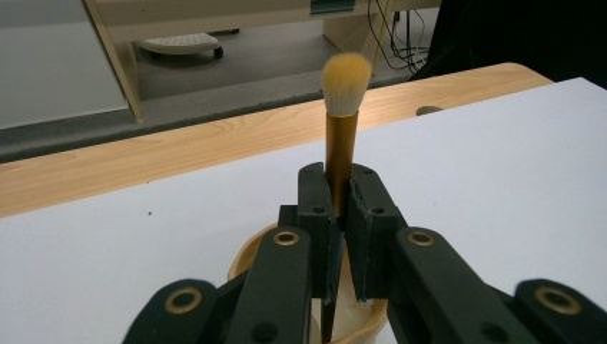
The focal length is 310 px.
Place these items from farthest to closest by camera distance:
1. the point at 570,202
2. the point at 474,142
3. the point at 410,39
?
the point at 410,39
the point at 474,142
the point at 570,202

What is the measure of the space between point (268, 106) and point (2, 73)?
91.1 centimetres

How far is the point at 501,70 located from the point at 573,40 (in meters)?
0.791

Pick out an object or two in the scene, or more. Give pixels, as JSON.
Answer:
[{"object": "small wooden cup", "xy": [246, 258]}, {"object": "makeup brush", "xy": [342, 115]}]

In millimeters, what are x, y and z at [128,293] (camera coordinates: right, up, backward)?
(-120, -83, -211)

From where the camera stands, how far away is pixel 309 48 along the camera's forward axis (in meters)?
1.822

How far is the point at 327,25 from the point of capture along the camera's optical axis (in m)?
1.882

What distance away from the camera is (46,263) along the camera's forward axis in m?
0.223

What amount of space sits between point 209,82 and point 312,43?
696mm

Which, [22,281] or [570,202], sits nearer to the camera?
[22,281]

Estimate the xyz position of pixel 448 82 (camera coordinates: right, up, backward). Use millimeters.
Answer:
(218, 134, -464)

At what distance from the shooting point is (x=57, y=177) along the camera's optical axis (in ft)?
1.000

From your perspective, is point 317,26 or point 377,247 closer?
point 377,247

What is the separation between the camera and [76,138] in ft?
3.959

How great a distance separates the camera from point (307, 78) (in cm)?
158.2

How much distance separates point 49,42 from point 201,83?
0.605m

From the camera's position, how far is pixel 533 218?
268 mm

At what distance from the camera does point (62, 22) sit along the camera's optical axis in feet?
3.225
